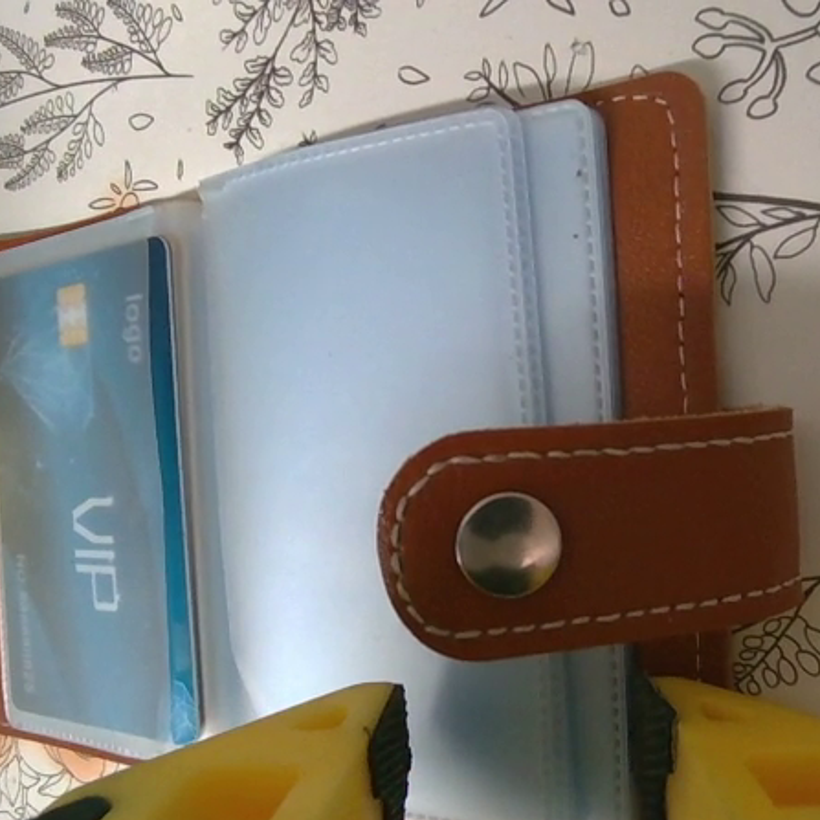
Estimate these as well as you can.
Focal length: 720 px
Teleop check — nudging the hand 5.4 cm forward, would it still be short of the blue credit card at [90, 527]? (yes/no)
no
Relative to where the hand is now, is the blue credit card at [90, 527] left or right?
left
